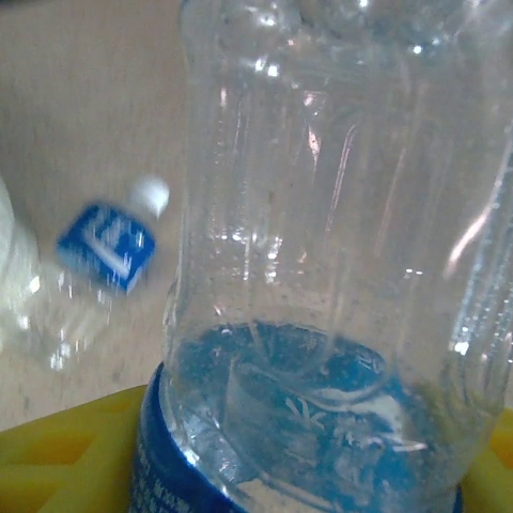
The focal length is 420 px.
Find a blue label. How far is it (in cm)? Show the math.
Location: (107, 245)
Opposite edges: (73, 224), (144, 270)
Apparent size = sqrt((144 - 73)^2 + (270 - 224)^2) = 85 px
Physical size: about 6.0 cm
Depth = focal length * physical size / apparent size = 420 * 6.0 / 85 = 29.6 cm
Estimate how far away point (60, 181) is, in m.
0.377
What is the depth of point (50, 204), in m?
0.367
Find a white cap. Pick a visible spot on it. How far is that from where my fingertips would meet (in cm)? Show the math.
Where the fingertips would meet: pixel (287, 408), depth: about 9.3 cm
White cap: pixel (150, 192), depth: about 33.2 cm
Forward = object depth - fingertip depth = 33.2 - 9.3 = 23.9 cm
Right of the fingertips: about -10.7 cm
Down from the fingertips: about -8.5 cm
Total distance = sqrt(forward^2 + right^2 + down^2) = sqrt(23.9^2 + (-10.7)^2 + (-8.5)^2) = 27.5 cm
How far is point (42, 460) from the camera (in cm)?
6.9
